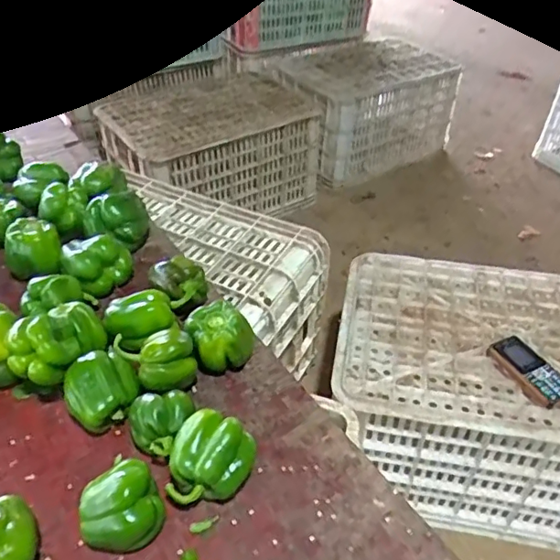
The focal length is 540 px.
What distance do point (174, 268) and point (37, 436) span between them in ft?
0.838

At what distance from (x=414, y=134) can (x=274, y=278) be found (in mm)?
1137

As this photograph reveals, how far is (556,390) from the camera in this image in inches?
27.99

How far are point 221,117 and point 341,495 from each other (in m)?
1.044

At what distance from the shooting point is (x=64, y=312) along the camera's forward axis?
65.6cm

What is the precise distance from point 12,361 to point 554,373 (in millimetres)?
676

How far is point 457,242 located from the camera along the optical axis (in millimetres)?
1453

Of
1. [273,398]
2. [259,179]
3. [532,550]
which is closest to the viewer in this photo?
[273,398]

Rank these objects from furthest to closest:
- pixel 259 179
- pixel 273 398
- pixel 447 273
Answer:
pixel 259 179, pixel 447 273, pixel 273 398

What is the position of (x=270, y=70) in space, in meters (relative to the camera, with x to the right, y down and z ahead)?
(-0.030, -0.647, 1.675)

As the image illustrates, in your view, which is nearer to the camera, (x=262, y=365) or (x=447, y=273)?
(x=262, y=365)

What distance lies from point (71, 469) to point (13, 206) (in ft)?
1.386

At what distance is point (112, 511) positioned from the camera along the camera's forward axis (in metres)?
0.491

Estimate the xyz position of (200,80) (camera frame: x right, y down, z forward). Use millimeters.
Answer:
(-229, -575, 1570)

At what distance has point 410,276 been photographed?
3.052ft

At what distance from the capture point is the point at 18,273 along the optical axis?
0.772 meters

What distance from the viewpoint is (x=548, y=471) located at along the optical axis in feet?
2.416

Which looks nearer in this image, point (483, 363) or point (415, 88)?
point (483, 363)

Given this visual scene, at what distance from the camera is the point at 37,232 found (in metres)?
0.749

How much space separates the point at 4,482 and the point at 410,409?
19.20 inches

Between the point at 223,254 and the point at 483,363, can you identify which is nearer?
the point at 483,363

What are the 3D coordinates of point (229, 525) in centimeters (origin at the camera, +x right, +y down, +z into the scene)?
(-5.1, 24.7, 54.6)

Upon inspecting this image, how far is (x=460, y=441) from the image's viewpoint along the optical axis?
2.426ft
